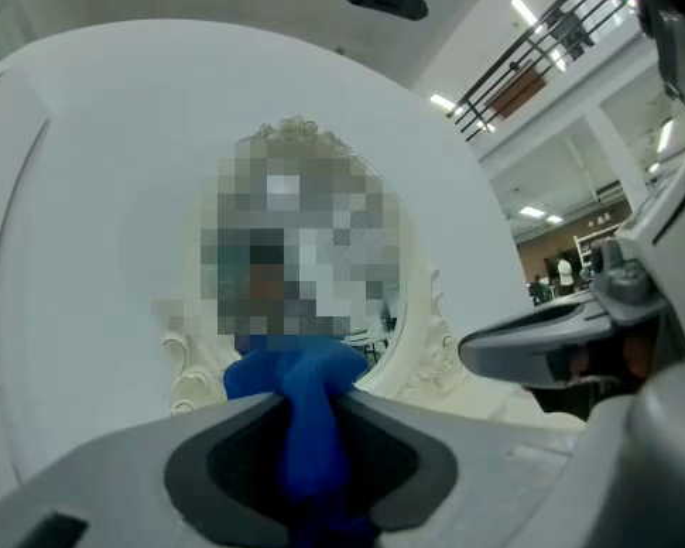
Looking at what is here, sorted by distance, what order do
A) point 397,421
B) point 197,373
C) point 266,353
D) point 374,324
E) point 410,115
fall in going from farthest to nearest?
point 410,115, point 374,324, point 197,373, point 266,353, point 397,421

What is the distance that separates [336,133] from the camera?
55.2 centimetres

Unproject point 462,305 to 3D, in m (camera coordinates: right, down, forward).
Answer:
(0.341, 0.085, 0.576)

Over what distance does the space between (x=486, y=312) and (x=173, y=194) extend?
0.892 meters

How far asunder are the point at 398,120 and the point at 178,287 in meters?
0.906

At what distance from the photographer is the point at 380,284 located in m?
0.480

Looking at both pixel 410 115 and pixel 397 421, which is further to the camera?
pixel 410 115

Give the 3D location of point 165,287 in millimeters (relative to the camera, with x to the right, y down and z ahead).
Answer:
(-308, 20, 297)

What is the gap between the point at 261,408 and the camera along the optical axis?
0.079m

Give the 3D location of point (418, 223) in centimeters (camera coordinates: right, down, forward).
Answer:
(21.1, -13.8, 58.0)

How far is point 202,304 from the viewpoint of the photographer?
0.312 meters

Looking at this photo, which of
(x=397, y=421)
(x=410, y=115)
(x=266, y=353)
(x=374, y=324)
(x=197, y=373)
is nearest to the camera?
(x=397, y=421)

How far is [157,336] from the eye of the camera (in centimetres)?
27.4

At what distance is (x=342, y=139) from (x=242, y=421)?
25.82 inches

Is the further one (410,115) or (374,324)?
(410,115)

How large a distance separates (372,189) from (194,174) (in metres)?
0.414

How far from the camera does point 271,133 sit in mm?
449

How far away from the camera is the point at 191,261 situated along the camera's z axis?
0.324 metres

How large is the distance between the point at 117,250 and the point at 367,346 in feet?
1.791

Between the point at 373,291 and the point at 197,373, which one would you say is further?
the point at 373,291

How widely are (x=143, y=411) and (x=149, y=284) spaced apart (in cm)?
23.9

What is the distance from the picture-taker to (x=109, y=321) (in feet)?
0.800

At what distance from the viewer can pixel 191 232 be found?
13.31 inches
